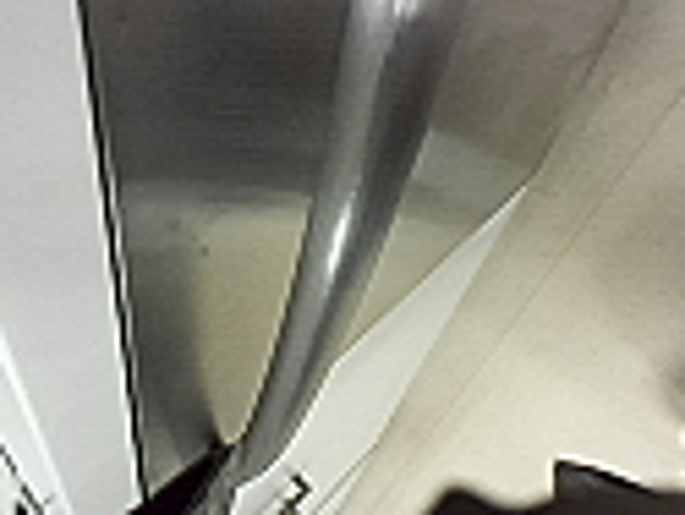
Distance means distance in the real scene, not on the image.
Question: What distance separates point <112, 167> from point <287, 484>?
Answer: Approximately 0.675 m.

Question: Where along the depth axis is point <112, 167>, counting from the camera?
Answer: Approximately 0.131 m.

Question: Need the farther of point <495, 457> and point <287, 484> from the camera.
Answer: Point <495, 457>.

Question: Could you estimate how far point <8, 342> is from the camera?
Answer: Approximately 0.138 m.

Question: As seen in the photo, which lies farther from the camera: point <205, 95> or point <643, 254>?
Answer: Point <643, 254>.

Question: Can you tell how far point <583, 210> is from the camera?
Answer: Approximately 0.869 m.

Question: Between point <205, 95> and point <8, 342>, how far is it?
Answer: Approximately 0.092 m.

